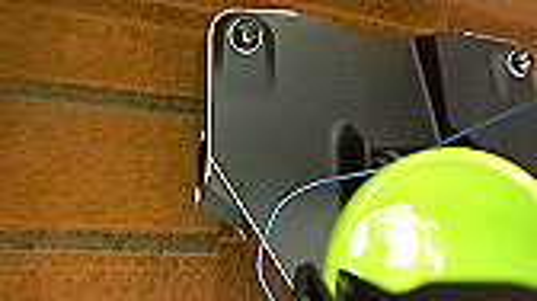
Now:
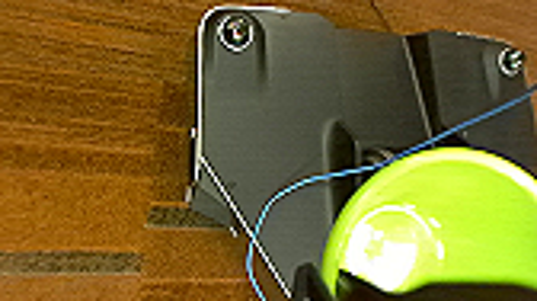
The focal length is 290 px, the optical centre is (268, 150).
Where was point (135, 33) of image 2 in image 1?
out of view
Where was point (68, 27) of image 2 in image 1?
out of view
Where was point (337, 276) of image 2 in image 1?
on the gripper
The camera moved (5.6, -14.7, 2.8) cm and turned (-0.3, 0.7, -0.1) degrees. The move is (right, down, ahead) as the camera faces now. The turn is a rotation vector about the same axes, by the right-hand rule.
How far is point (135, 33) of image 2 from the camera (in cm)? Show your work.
Match in image 1: out of view, so can't triangulate
Estimated depth ≈ 67.1 cm
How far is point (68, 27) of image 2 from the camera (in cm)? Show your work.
Match in image 1: out of view, so can't triangulate
Estimated depth ≈ 64.1 cm
